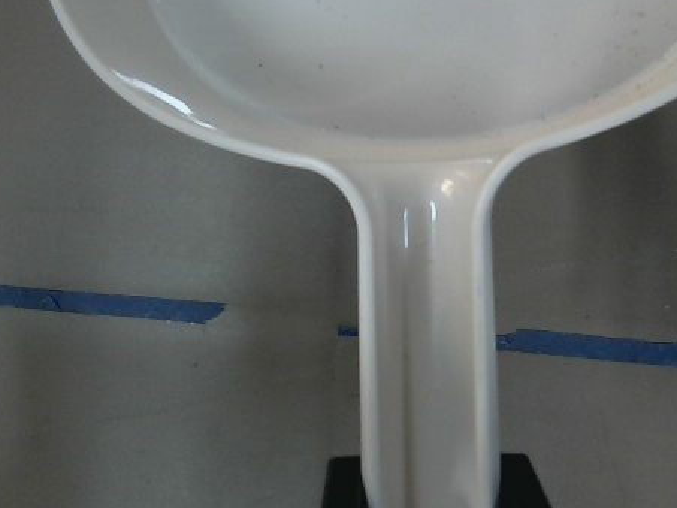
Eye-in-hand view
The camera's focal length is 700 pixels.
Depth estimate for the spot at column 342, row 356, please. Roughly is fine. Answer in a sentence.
In this image, the depth of the spot at column 342, row 356 is roughly 12 in.
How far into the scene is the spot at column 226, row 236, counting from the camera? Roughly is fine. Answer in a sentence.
The spot at column 226, row 236 sits 12 in from the camera.
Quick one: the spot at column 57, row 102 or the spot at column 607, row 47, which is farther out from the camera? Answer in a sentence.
Out of the spot at column 607, row 47 and the spot at column 57, row 102, the one further from the camera is the spot at column 57, row 102.
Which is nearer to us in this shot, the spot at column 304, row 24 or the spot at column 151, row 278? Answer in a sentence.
Between the spot at column 304, row 24 and the spot at column 151, row 278, the one more in the foreground is the spot at column 304, row 24.
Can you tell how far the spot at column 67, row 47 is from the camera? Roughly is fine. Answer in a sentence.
The estimated depth of the spot at column 67, row 47 from the camera is 12 in.
